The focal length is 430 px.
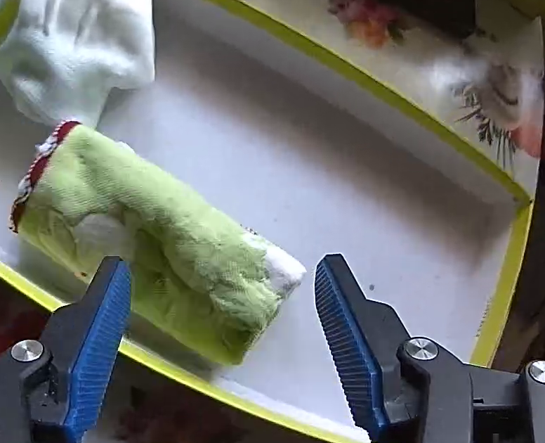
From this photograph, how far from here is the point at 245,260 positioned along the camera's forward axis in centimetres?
15.1

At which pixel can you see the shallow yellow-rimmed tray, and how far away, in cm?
(513, 238), 21.5 cm

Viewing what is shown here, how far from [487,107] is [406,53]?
70mm

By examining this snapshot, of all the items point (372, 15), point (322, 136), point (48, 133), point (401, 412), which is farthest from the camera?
point (372, 15)

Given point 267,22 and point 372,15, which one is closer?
point 267,22

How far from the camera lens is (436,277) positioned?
0.733 ft

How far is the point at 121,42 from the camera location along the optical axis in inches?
6.37

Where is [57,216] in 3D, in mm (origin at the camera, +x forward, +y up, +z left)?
(144, 0, 78)

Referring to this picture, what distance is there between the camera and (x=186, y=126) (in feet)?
0.646

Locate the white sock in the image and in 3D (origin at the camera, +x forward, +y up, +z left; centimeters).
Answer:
[80,35], at (15.4, 7.6, 7.9)

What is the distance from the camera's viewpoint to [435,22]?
25.3 cm

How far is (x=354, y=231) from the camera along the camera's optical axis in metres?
0.214

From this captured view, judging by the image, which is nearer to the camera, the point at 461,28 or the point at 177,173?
the point at 177,173

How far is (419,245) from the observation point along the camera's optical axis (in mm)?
223

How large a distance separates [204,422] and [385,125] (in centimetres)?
17.0

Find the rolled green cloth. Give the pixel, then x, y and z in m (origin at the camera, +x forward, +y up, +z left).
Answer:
(149, 245), at (0.151, -0.009, 0.044)

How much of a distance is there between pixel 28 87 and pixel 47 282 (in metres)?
0.085

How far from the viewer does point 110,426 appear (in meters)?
0.175

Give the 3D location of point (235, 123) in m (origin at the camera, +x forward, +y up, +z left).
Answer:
(0.204, 0.047, 0.018)

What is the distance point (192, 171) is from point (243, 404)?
106 millimetres
